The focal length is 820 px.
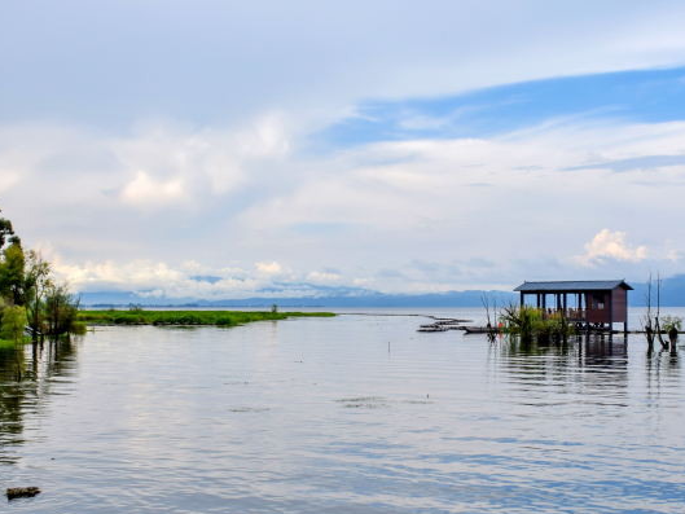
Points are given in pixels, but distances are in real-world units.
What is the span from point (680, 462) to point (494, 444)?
4.76 meters

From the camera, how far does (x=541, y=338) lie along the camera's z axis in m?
74.0

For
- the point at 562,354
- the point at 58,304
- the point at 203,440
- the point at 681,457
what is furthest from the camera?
the point at 58,304

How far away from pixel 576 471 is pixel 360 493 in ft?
15.7

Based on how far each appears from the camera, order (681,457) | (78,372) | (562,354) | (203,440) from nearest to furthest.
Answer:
(681,457)
(203,440)
(78,372)
(562,354)

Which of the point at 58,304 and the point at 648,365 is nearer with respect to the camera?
the point at 648,365

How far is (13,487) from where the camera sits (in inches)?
638

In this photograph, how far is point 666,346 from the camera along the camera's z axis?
5952 centimetres

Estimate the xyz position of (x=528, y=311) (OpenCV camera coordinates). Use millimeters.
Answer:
(17147, 5048, 73046)

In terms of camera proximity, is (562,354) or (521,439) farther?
(562,354)

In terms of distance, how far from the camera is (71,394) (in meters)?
34.1

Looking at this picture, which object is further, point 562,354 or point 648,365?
point 562,354

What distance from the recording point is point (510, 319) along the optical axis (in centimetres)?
7409

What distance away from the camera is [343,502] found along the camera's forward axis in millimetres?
14593

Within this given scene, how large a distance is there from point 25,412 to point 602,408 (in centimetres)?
1914

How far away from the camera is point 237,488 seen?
1601 cm

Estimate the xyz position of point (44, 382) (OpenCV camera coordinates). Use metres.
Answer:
(-13.12, 5.71, 39.08)

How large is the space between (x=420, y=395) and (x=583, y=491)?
17657 millimetres

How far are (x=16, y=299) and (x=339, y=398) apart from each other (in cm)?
6214

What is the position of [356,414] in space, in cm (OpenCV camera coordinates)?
(53, 518, 2674)

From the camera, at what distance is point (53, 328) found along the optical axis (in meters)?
80.1

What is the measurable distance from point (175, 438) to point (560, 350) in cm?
4335

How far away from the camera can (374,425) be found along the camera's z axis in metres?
24.2
